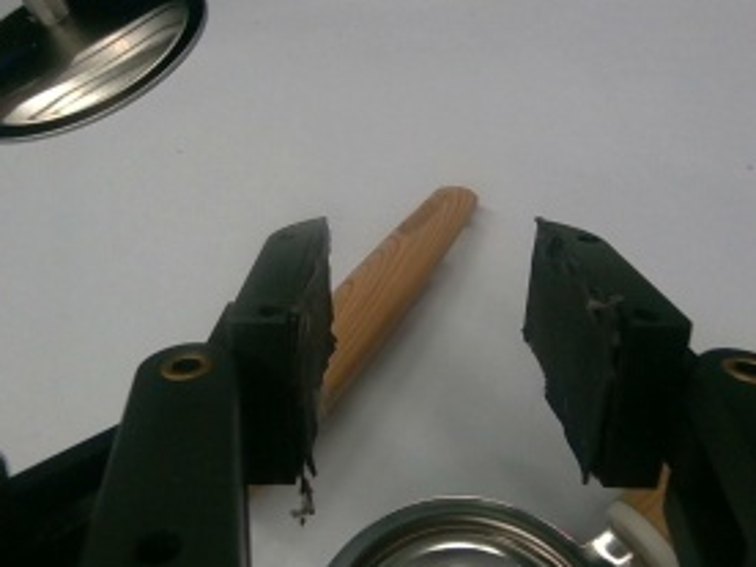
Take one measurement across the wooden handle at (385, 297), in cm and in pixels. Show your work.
Physical span ≈ 1.9 cm
Edge pixels: (351, 272), (404, 311)
Span in the image = √((404 − 351)² + (311 − 272)²) = 66 px
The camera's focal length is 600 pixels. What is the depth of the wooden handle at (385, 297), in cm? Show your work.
Depth = focal length × physical span ÷ span in the image = 600 × 1.9 ÷ 66 = 17.3 cm
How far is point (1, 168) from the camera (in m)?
0.268
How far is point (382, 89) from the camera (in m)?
0.253
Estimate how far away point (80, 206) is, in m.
0.243
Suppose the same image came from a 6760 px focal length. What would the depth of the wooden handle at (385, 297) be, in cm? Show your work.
Depth = focal length × physical span ÷ span in the image = 6760 × 1.9 ÷ 66 = 194.6 cm
